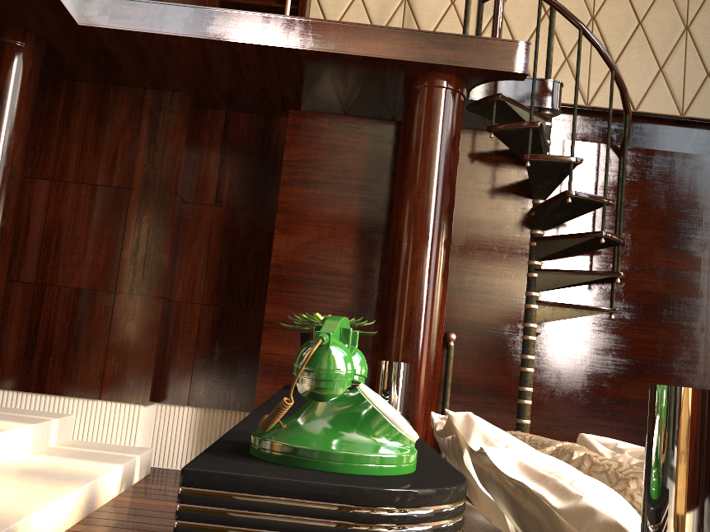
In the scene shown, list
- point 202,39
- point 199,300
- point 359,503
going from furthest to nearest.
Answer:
point 199,300, point 202,39, point 359,503

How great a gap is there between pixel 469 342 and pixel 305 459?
3348 mm

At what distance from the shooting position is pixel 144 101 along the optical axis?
4277 mm

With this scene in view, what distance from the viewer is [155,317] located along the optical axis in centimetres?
413

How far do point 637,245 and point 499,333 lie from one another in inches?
35.2

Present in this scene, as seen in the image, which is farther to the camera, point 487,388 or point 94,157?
point 94,157

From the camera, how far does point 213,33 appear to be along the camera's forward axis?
3.51 metres

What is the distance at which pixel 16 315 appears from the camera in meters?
4.09

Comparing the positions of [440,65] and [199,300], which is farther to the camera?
[199,300]

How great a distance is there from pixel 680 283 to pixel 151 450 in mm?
3020

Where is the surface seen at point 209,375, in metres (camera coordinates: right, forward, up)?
(-0.87, 4.33, -0.66)

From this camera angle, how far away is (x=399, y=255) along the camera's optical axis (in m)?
3.57

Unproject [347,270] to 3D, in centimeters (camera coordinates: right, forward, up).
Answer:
(-4, 389, -2)

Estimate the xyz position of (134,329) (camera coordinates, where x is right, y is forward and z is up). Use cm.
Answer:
(-125, 411, -36)

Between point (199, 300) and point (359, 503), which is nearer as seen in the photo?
point (359, 503)

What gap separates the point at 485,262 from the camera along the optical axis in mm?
3929

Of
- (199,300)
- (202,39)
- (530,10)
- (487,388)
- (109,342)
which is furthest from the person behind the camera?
(530,10)

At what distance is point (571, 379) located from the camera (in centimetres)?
387

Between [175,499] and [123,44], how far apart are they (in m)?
2.27

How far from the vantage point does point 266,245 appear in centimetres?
444

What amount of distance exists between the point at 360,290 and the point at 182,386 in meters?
1.28

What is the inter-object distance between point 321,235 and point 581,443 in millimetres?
2273

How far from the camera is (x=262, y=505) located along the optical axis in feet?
1.76
